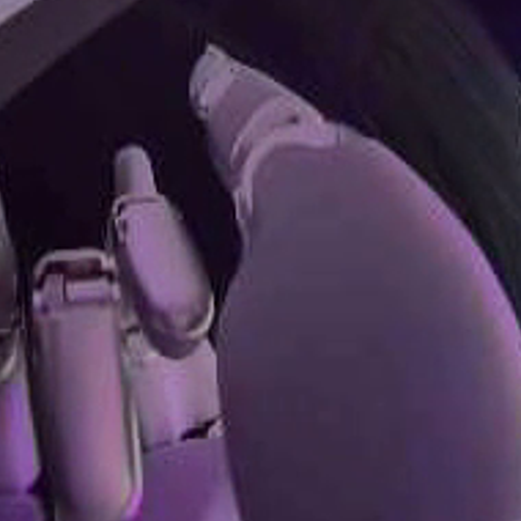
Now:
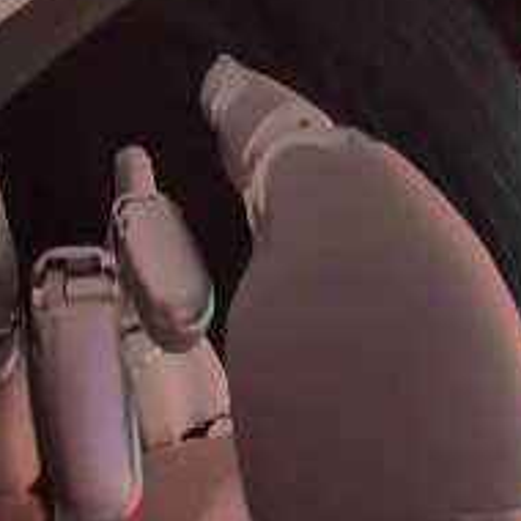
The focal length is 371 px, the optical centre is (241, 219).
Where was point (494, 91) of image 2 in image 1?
[492, 97]
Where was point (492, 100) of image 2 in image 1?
[489, 105]
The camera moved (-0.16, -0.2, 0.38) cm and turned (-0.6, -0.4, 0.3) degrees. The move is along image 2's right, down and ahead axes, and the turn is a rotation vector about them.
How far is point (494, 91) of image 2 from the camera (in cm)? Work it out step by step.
Same point in image 1: (492, 97)
Lens distortion: too large to triangulate
Estimated depth ~ 160.0 cm
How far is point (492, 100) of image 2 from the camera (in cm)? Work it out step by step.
Same point in image 1: (489, 105)
Lens distortion: too large to triangulate
Estimated depth ~ 154.8 cm
